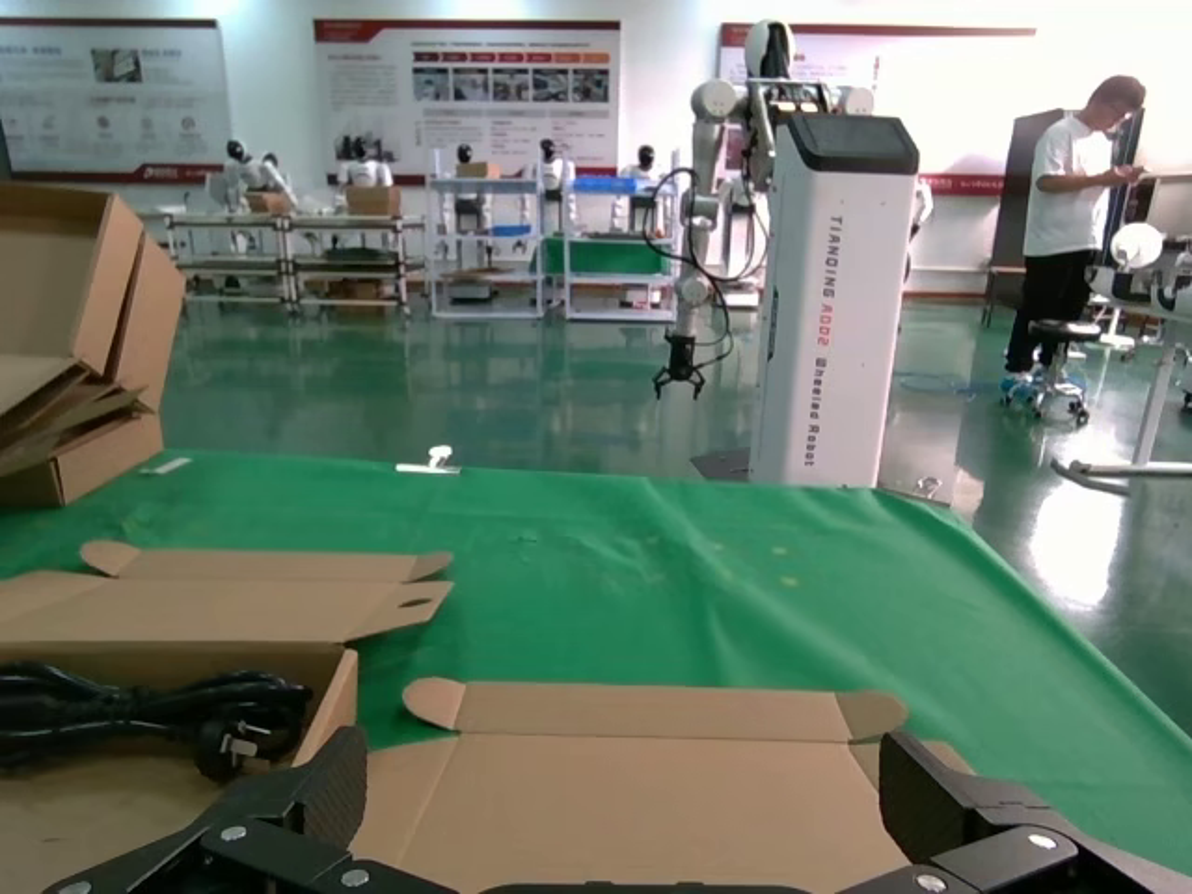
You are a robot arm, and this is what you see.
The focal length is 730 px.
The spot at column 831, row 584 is 0.0 centimetres above the table.
